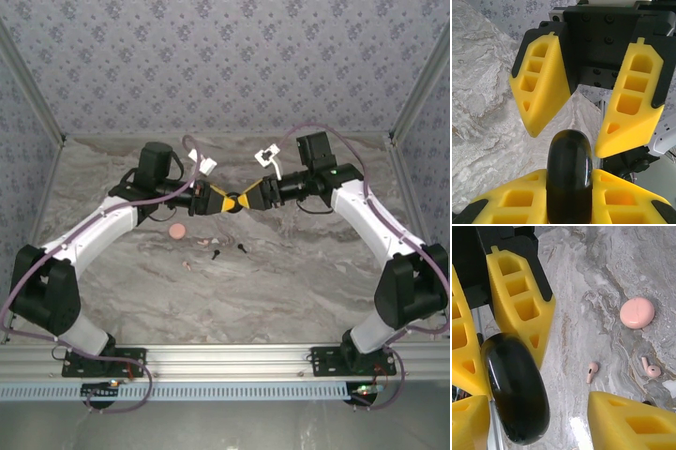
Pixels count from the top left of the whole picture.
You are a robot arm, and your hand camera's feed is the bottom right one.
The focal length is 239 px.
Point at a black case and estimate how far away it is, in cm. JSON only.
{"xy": [514, 388], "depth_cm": 8.6}
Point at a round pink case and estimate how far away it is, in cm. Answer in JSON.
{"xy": [637, 312], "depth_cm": 34.6}
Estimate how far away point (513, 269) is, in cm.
12.3
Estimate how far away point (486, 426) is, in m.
0.09
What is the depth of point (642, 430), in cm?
7.2
